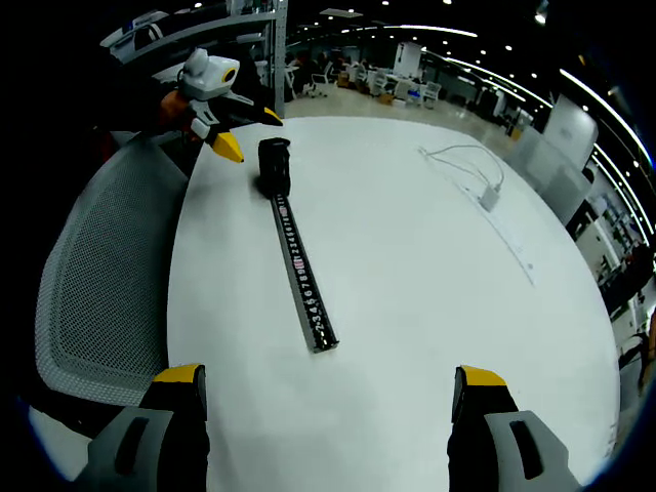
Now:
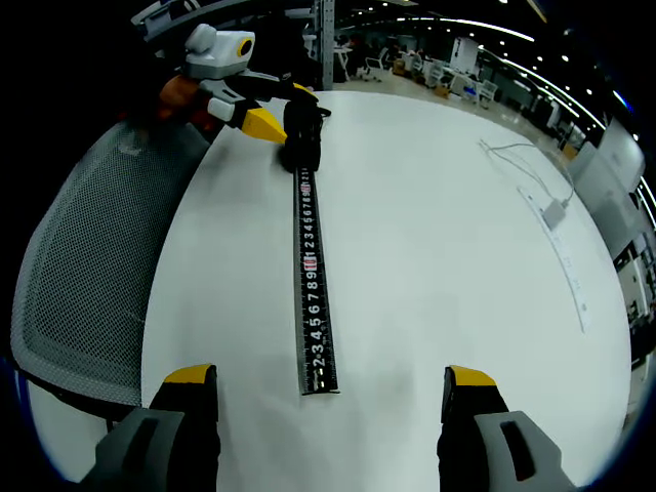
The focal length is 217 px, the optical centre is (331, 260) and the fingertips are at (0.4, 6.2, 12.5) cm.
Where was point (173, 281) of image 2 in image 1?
[187, 295]
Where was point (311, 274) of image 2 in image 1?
[301, 270]
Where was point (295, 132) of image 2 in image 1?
[270, 166]
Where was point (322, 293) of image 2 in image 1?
[311, 282]
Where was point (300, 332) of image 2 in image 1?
[303, 314]
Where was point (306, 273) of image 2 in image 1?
[298, 270]
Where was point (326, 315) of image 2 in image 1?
[317, 295]
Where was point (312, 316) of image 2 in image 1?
[307, 298]
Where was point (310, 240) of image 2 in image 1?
[295, 248]
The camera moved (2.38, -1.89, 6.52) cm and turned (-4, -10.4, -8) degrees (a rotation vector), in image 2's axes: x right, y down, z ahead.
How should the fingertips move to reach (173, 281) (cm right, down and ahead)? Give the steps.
In image 1: (187, 295)
Lens distortion: too large to triangulate
Depth ≈ 16.9 cm
Right of the camera ≈ -15.2 cm
Down from the camera ≈ 2.0 cm
Offset = (right, down, depth) - fingertips = (-15.2, 2.0, 16.9) - (0.4, 6.2, 12.5) = (-15.6, -4.2, 4.4) cm
Between the fingers? no
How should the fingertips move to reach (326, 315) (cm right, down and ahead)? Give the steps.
In image 1: (317, 295)
Lens distortion: small
Corrected for the turn = (317, 295) rotated by (4, 10.4, 8) degrees = (353, 280)
Disparity in y = 280 - 315 = -35 px
Pixels from centre = 280 - 260 = 20 px
Depth = (focal length · move down - pixels from centre · move ahead) / disparity = (217 · (-1.89) - 20 · 6.52) / (-35) = (-410.13 - 130.4) / (-35) = -540.53 / (-35) = 15.4 cm
Right of the camera = (x - centre x) · depth / focal length = (326 - 331) · 15.4 / 217 = -0.4 cm
Down from the camera = (y - centre y) · depth / focal length = (315 - 260) · 15.4 / 217 = 3.9 cm
Offset = (right, down, depth) - fingertips = (-0.4, 3.9, 15.4) - (0.4, 6.2, 12.5) = (-0.8, -2.3, 2.9) cm
Between the fingers? no
